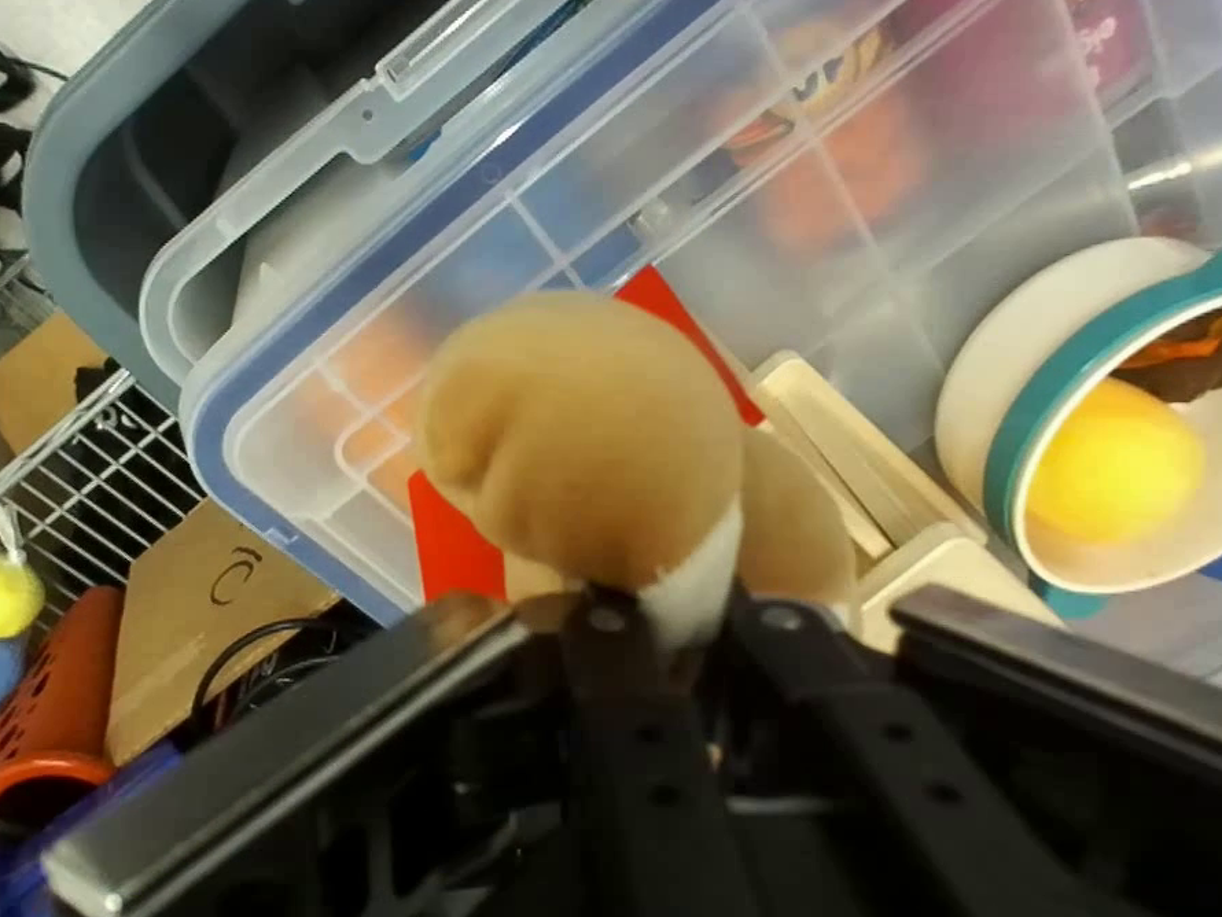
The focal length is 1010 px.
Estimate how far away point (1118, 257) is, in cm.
35.6
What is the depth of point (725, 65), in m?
0.31
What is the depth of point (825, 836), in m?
0.09
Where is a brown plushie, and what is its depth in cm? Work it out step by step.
Pixel: (596, 459)
Edge pixels: (552, 569), (728, 394)
Size in pixels = √((728 − 552)² + (569 − 394)²) = 248 px
Physical size ≈ 3.8 cm
Depth = focal length × physical size / size in pixels = 1010 × 3.8 / 248 = 15.5 cm
